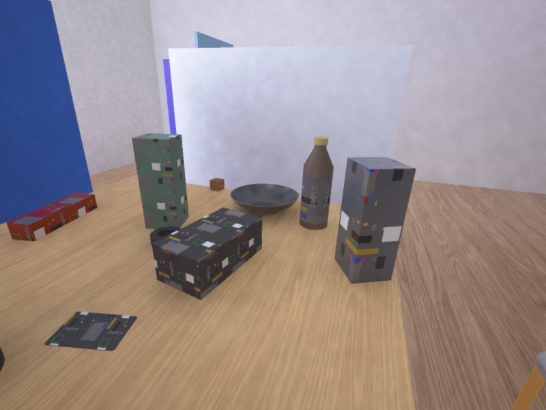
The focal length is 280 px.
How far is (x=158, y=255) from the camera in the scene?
42.3 cm

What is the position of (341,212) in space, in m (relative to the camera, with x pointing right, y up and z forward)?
(0.118, -0.013, 0.480)

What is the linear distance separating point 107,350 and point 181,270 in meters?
0.12

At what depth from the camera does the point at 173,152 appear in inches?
21.97

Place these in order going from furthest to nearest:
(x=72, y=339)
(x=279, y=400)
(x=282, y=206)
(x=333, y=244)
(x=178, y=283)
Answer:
1. (x=282, y=206)
2. (x=333, y=244)
3. (x=178, y=283)
4. (x=72, y=339)
5. (x=279, y=400)

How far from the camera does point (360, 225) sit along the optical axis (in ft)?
1.36

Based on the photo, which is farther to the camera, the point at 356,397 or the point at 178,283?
the point at 178,283

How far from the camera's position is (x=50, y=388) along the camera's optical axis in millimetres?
282

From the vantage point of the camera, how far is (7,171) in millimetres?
808

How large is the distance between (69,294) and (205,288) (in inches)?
7.80

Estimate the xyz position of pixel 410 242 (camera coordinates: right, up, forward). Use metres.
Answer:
(1.065, -0.288, 2.168)

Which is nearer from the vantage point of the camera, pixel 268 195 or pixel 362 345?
pixel 362 345

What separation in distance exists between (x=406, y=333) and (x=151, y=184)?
1.33 m

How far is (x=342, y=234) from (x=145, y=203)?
40.5cm

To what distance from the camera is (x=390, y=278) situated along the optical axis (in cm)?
46.2

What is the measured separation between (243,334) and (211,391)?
3.03 inches

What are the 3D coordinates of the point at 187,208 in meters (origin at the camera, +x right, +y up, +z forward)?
(-0.201, -0.007, 0.657)

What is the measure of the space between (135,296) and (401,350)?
0.37m

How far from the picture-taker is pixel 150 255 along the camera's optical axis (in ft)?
1.68

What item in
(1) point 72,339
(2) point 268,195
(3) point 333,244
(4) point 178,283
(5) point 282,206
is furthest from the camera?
(2) point 268,195

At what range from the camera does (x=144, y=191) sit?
0.58m

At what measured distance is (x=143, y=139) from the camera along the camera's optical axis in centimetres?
53.7
